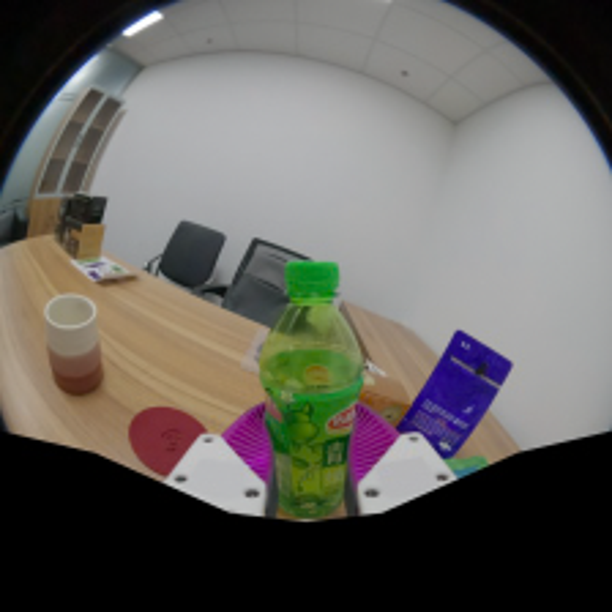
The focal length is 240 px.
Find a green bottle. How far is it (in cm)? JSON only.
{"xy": [310, 383], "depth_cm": 9.2}
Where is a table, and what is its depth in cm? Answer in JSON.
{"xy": [170, 351], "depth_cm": 30.6}
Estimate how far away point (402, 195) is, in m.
1.441
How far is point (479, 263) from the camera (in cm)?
86.7
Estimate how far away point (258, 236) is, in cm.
152.1
